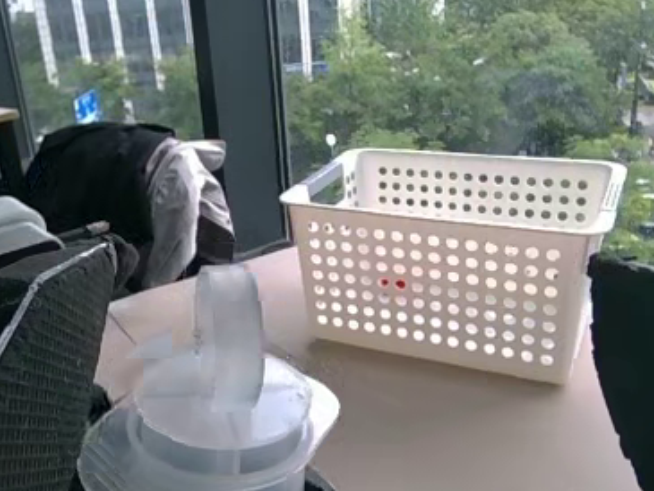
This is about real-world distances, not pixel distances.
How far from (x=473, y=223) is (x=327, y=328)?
16.4 cm

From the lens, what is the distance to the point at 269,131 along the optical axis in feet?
4.520

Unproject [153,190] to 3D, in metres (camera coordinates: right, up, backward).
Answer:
(-0.247, 0.076, -0.986)

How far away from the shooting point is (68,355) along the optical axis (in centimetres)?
8.2

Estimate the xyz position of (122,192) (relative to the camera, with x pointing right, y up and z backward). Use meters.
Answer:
(-0.298, 0.076, -1.011)

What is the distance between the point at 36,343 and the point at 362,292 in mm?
500

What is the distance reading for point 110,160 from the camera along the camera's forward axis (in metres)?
1.025

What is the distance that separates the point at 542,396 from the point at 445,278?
0.107 meters

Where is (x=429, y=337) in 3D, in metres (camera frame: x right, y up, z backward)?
(0.078, -0.072, -0.557)

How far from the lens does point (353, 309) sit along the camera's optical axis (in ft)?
1.897

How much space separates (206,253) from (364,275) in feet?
1.910

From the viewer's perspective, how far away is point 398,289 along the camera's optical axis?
0.552 metres

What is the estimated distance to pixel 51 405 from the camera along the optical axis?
76 mm

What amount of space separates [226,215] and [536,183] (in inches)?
22.23

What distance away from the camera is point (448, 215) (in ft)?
2.149

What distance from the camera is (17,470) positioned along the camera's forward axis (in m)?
0.067

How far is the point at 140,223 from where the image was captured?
1010 mm

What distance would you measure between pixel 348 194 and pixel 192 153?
0.411 m
